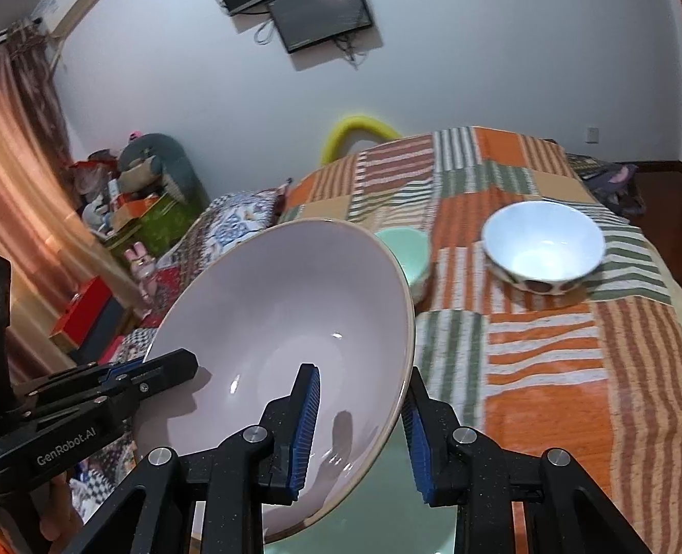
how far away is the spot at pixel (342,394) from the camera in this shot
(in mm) Roughly 141mm.
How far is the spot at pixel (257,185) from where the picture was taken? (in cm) Roughly 167.1cm.
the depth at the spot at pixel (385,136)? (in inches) Roughly 55.3in.
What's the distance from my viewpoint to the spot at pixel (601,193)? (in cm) Roughly 100.1cm.
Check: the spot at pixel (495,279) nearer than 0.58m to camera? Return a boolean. True
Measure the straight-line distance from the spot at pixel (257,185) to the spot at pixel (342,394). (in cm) Roughly 169.6cm.
